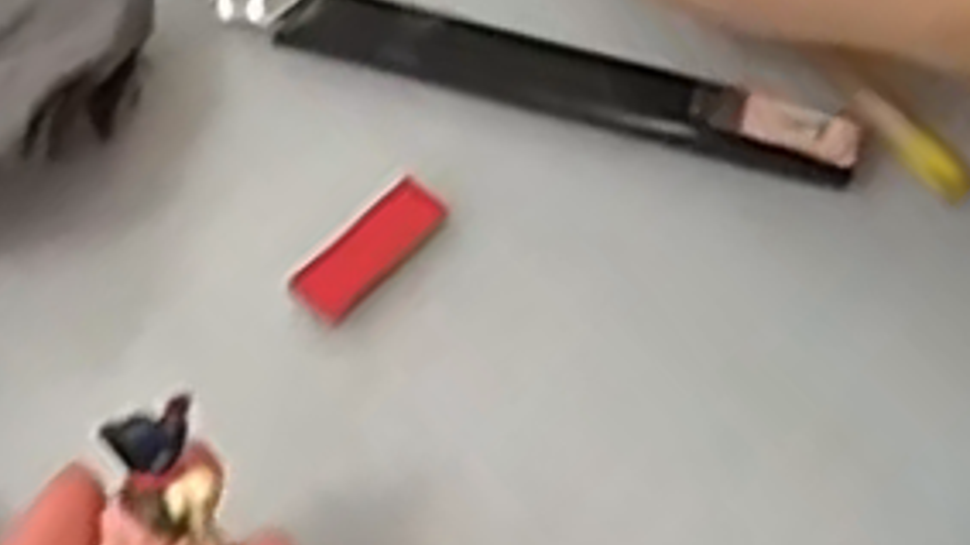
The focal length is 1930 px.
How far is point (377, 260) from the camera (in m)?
0.380
